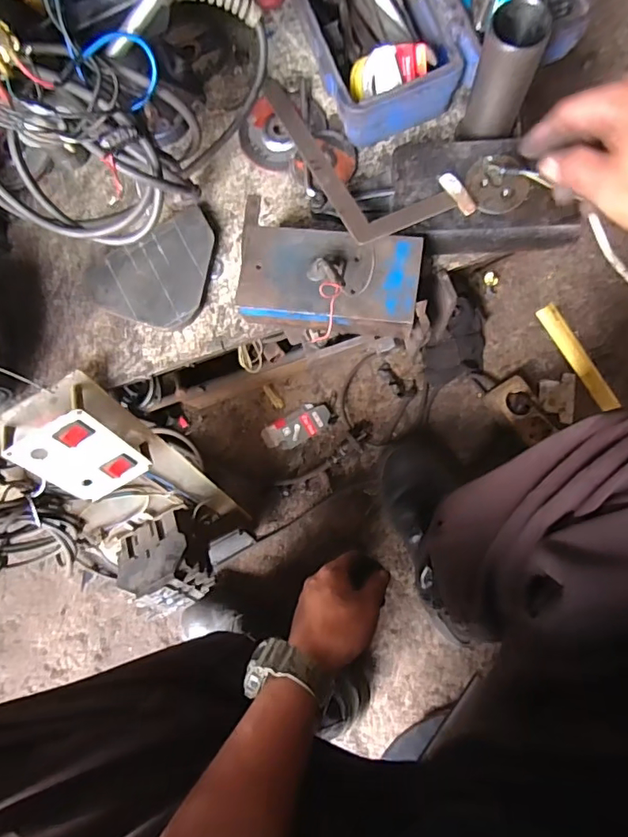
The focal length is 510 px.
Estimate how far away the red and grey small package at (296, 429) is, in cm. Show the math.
Edges: (266, 445), (330, 410)
Real size ≈ 11.4 cm
Apparent size = √((330 − 266)² + (445 − 410)²) = 73 px
Depth = focal length × real size ÷ apparent size = 510 × 11.4 ÷ 73 = 79.6 cm
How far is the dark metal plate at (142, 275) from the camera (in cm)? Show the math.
Edges: (92, 299), (213, 228)
Real size ≈ 14.5 cm
Apparent size = √((213 − 92)² + (299 − 228)²) = 140 px
Depth = focal length × real size ÷ apparent size = 510 × 14.5 ÷ 140 = 52.8 cm
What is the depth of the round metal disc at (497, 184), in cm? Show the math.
Edges: (482, 158), (509, 212)
Real size ≈ 5.6 cm
Apparent size = √((509 − 482)² + (212 − 158)²) = 60 px
Depth = focal length × real size ÷ apparent size = 510 × 5.6 ÷ 60 = 47.6 cm
